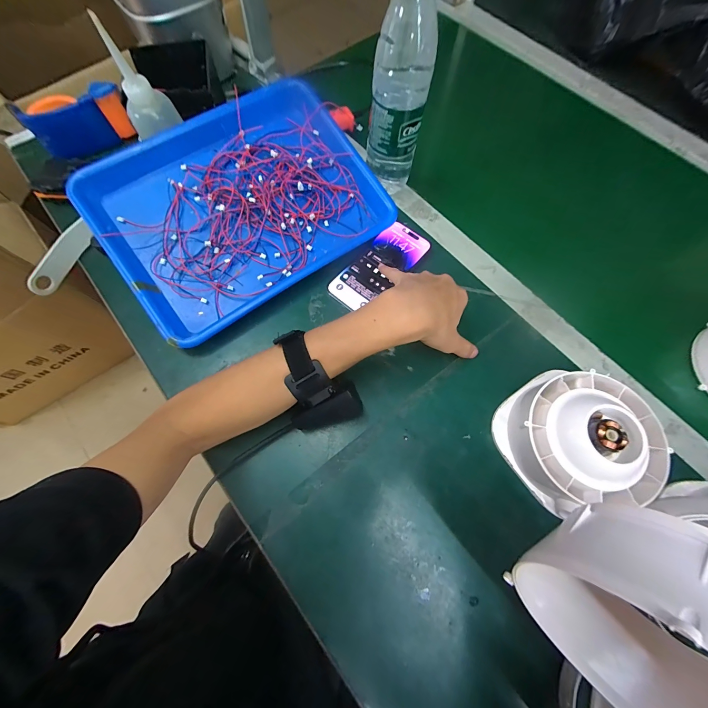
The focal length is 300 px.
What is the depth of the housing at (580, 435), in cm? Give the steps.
Edge pixels: (493, 440), (668, 441)
Actual size across the view ≈ 17.5 cm
Size in the image = √((668 - 493)² + (441 - 440)²) = 175 px
Depth = focal length · actual size / size in the image = 300 · 17.5 / 175 = 30.0 cm
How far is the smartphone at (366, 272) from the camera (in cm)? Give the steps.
Edge pixels: (341, 304), (414, 231)
Actual size across the view ≈ 13.4 cm
Size in the image = √((414 - 341)² + (304 - 231)²) = 103 px
Depth = focal length · actual size / size in the image = 300 · 13.4 / 103 = 39.0 cm
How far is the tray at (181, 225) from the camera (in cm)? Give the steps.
Edge pixels: (117, 270), (343, 132)
Actual size across the view ≈ 34.2 cm
Size in the image = √((343 - 117)² + (270 - 132)²) = 265 px
Depth = focal length · actual size / size in the image = 300 · 34.2 / 265 = 38.7 cm
